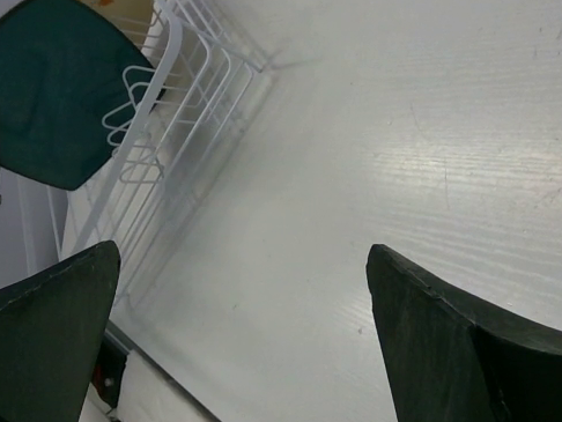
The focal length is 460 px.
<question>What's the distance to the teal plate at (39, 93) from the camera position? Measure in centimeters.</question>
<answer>42.8 centimeters from the camera.</answer>
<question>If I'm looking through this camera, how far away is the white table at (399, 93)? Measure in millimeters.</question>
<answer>It's about 315 millimeters away.</answer>
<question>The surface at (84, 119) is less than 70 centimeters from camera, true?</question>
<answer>Yes.</answer>
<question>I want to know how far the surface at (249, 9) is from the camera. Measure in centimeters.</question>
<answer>Its depth is about 45.5 centimeters.</answer>
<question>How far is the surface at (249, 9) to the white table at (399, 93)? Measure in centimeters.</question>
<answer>Roughly 21.9 centimeters in a straight line.</answer>
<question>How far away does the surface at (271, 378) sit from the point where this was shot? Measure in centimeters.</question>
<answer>Depth: 38.7 centimeters.</answer>
